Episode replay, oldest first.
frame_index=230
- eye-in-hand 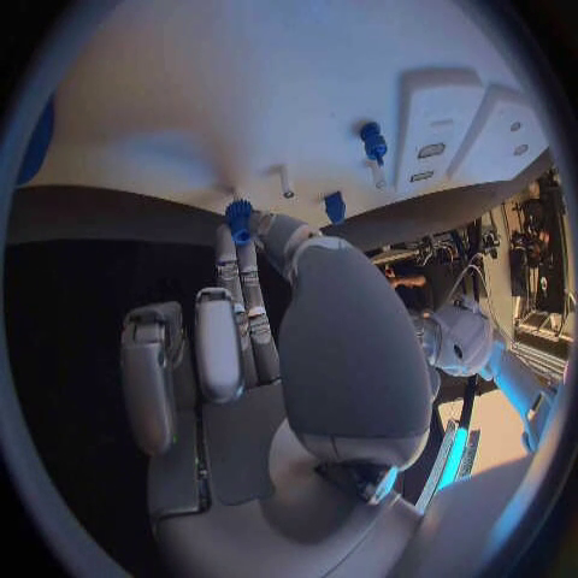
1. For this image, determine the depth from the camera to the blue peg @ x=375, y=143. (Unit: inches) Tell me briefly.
2.9 inches.
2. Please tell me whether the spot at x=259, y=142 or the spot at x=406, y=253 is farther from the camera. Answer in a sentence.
It's the spot at x=406, y=253.
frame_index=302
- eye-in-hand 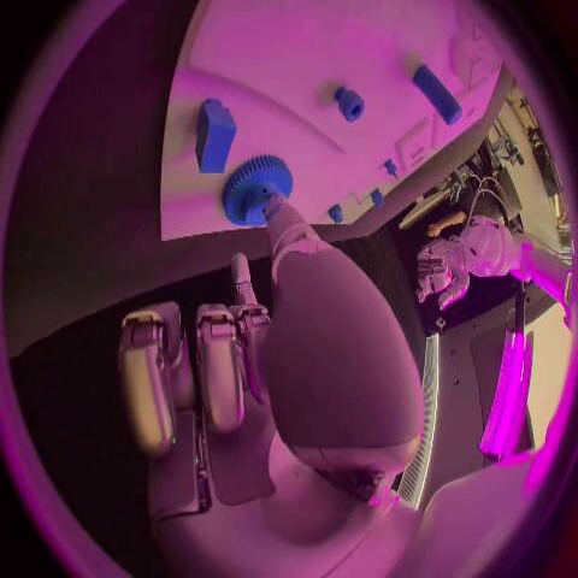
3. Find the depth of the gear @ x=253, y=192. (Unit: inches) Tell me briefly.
About 4.5 inches.
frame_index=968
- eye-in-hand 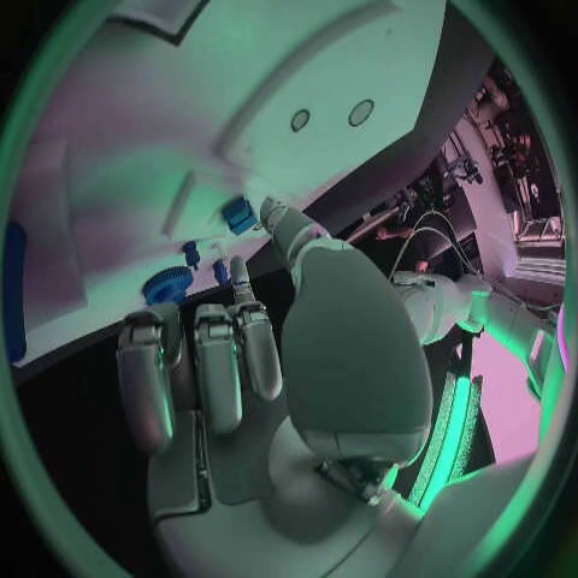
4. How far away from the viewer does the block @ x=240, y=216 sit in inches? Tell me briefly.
About 4.8 inches.
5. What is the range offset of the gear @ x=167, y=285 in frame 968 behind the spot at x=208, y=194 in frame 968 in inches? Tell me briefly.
Looks like 2.2 inches.
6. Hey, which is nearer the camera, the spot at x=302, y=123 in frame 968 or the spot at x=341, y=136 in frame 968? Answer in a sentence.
The spot at x=302, y=123 in frame 968 sits closer.
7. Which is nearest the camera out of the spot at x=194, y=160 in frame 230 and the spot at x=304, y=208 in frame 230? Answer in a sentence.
The spot at x=194, y=160 in frame 230 is closer.
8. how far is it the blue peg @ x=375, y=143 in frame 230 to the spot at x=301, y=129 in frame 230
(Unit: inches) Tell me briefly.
Somewhere around 1.8 inches.
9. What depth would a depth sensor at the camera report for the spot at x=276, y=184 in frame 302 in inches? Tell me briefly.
Estimated at 4.9 inches.
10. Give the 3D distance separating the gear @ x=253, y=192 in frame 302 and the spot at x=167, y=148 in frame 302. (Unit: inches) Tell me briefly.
Best guess: 2.6 inches.
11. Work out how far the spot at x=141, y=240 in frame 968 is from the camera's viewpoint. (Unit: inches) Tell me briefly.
3.5 inches.
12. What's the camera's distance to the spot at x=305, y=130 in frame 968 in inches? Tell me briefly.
About 3.3 inches from the camera.
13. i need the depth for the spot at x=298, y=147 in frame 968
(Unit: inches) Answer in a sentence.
The camera is 3.8 inches from the spot at x=298, y=147 in frame 968.
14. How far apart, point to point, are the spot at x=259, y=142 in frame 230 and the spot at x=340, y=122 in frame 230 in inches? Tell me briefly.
approx 1.9 inches
